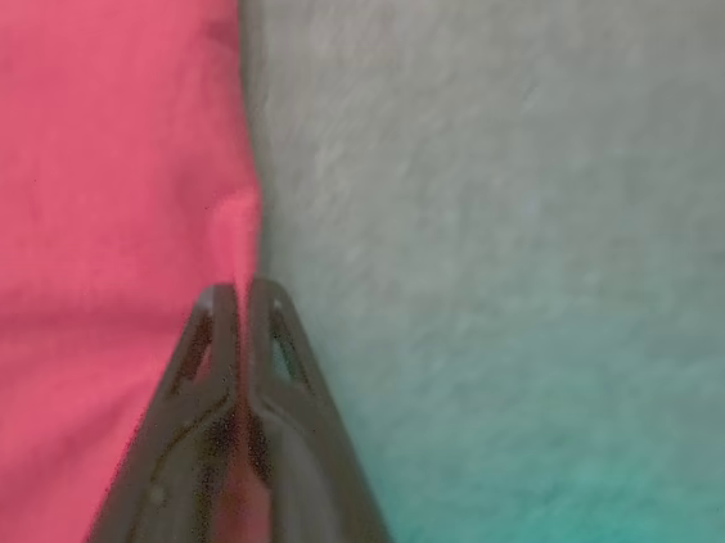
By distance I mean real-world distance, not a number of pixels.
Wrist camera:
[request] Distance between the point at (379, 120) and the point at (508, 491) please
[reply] about 6 centimeters
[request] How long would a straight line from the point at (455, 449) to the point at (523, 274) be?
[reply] about 3 centimeters
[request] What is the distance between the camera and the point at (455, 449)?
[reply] about 10 centimeters
